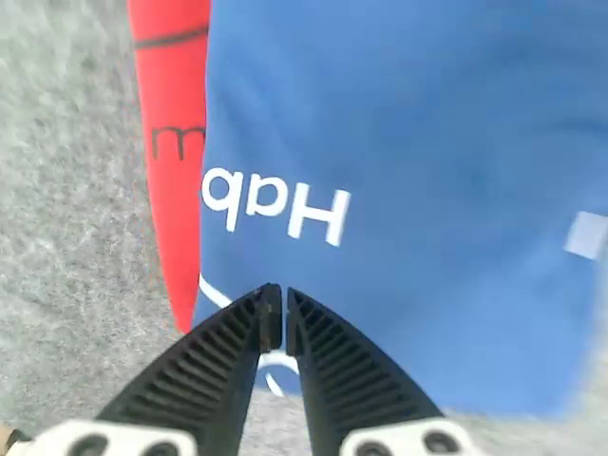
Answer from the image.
**Question:** How far into the scene is point (535, 49), counting from the camera?
**Answer:** Somewhere near 13.5 centimetres.

**Question:** How far into the scene is point (167, 266), counting from the camera?
**Answer:** Somewhere near 17.2 centimetres.

**Question:** How far into the scene is the blue shirt at (427, 142), counting from the camera?
**Answer:** Somewhere near 14.3 centimetres.

**Question:** How far into the scene is point (208, 211), counting from the camera?
**Answer:** Somewhere near 14.3 centimetres.

